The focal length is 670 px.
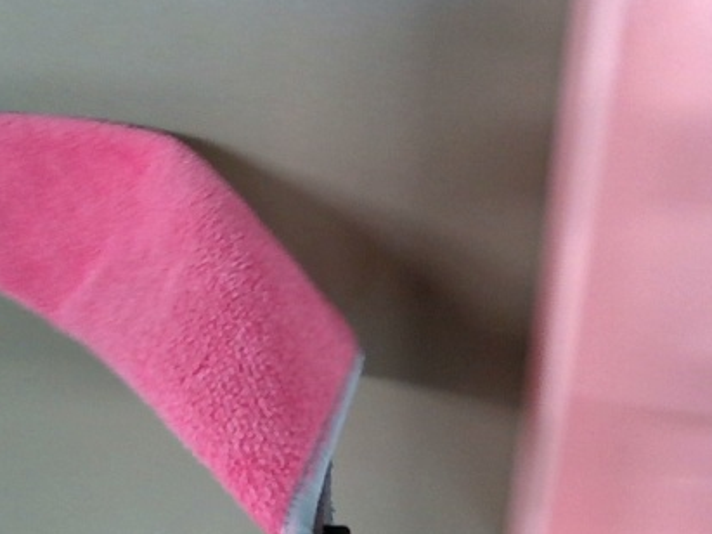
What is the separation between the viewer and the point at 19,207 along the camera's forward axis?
0.979 ft

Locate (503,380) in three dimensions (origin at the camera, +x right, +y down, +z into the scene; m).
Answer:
(0.068, 0.053, 0.307)

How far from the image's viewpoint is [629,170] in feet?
0.872

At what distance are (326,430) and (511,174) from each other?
157 millimetres

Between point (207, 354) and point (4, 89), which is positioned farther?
point (4, 89)

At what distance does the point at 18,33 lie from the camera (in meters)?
0.281

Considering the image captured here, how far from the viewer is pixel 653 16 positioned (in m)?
0.248

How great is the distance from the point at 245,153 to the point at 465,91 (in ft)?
0.306

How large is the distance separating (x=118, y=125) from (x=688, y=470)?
0.302 metres

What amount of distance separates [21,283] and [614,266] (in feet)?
0.858

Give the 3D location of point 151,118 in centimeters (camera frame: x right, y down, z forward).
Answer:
(-8.5, -6.1, 28.6)

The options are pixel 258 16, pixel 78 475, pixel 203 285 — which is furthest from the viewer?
pixel 78 475

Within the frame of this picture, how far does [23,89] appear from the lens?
0.947 ft

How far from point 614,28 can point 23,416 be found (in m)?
0.333

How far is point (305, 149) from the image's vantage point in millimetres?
282

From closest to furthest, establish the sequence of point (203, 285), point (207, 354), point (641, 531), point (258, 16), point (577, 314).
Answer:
point (207, 354)
point (203, 285)
point (258, 16)
point (577, 314)
point (641, 531)

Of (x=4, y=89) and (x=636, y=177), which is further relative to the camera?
(x=4, y=89)

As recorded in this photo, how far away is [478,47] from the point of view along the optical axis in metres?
0.260

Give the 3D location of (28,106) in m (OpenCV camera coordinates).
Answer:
(-0.139, -0.068, 0.291)

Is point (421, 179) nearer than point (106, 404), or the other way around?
point (421, 179)

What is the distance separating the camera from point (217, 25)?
269mm

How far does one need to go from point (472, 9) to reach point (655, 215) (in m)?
0.109

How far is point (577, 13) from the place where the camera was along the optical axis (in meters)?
0.251
